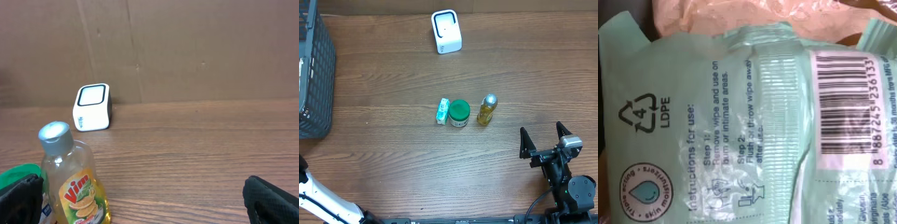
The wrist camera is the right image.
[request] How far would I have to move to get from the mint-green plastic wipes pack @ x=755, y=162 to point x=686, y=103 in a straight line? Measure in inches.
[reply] Roughly 0.7 in in a straight line.
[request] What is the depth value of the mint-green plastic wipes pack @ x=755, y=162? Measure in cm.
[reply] The depth is 7.3 cm.
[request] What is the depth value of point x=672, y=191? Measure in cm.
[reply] It's 7.1 cm away.
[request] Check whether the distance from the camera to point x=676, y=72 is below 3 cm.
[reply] no
